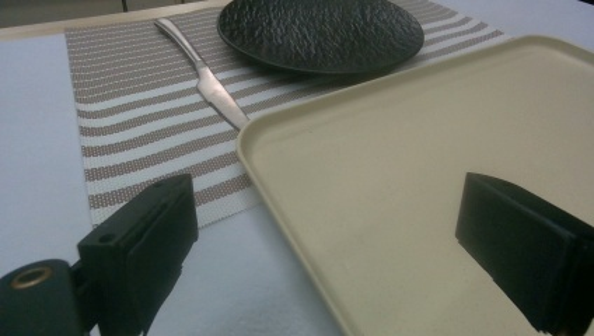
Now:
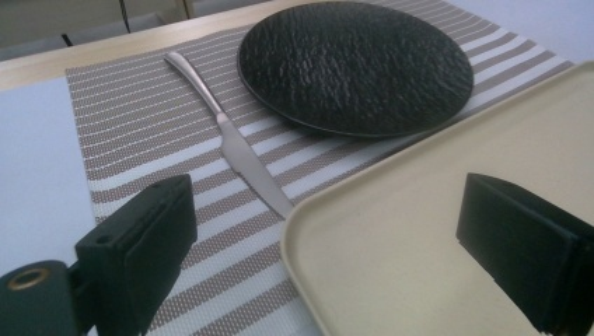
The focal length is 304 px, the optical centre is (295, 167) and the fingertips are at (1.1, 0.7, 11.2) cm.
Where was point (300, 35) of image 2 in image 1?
[277, 9]
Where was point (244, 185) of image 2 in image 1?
[213, 111]
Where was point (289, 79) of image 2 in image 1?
[263, 39]
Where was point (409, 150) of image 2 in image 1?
[360, 87]
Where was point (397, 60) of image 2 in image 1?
[360, 30]
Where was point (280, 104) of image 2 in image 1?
[251, 51]
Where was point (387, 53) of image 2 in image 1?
[353, 25]
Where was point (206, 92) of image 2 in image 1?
[188, 47]
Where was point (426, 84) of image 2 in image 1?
[383, 46]
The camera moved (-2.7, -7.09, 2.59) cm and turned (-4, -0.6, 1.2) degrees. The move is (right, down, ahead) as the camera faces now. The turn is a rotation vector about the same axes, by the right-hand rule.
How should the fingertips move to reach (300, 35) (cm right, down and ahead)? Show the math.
Same point in image 1: (277, 9)
Lens distortion: small
Corrected for the turn = (277, 9) rotated by (4, 0.6, -1.2) degrees = (276, -19)
Disparity in y = -19 - 35 = -54 px
Pixels from centre = -19 - 167 = -186 px
Depth = (focal length * move down - pixels from centre * move ahead) / disparity = (304 * (-7.09) - (-186) * 2.59) / (-54) = (-2155.36 - (-481.74)) / (-54) = -1673.62 / (-54) = 31.0 cm
Right of the camera = (x - centre x) * depth / focal length = (300 - 295) * 31.0 / 304 = 0.5 cm
Down from the camera = (y - centre y) * depth / focal length = (35 - 167) * 31.0 / 304 = -13.5 cm
From the fingertips = (right, down, depth) - fingertips = (0.5, -13.5, 31.0) - (1.1, 0.7, 11.2) = (-0.6, -14.2, 19.8) cm
Between the fingers? no
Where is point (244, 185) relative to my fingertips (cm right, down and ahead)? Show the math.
Same point in image 1: (213, 111)
Lens distortion: small
Corrected for the turn = (213, 111) rotated by (4, 0.6, -1.2) degrees = (214, 91)
Disparity in y = 91 - 185 = -94 px
Pixels from centre = 91 - 167 = -76 px
Depth = (focal length * move down - pixels from centre * move ahead) / disparity = (304 * (-7.09) - (-76) * 2.59) / (-94) = (-2155.36 - (-196.84)) / (-94) = -1958.52 / (-94) = 20.8 cm
Right of the camera = (x - centre x) * depth / focal length = (244 - 295) * 20.8 / 304 = -3.5 cm
Down from the camera = (y - centre y) * depth / focal length = (185 - 167) * 20.8 / 304 = 1.2 cm
From the fingertips = (right, down, depth) - fingertips = (-3.5, 1.2, 20.8) - (1.1, 0.7, 11.2) = (-4.6, 0.5, 9.6) cm
Between the fingers? no
